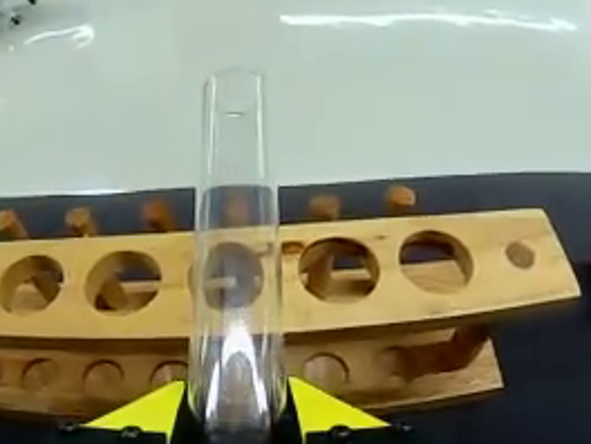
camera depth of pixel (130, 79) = 1.79 m
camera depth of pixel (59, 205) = 0.25 m
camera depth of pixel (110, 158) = 1.46 m
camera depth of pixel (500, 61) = 1.99 m
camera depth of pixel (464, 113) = 1.70 m
